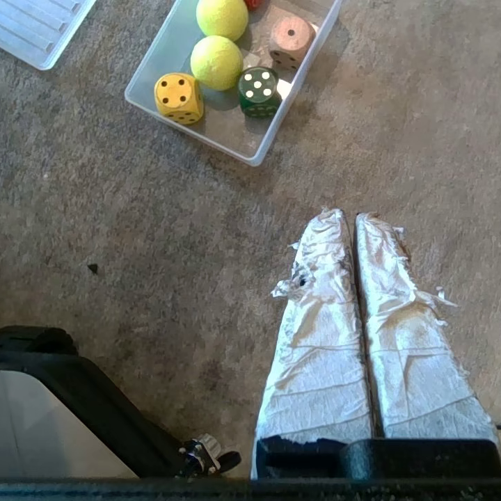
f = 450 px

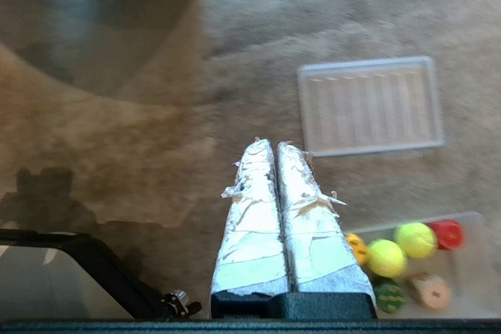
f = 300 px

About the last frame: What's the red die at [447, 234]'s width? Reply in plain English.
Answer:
The physical width of the red die at [447, 234] comes out to 5.2 cm.
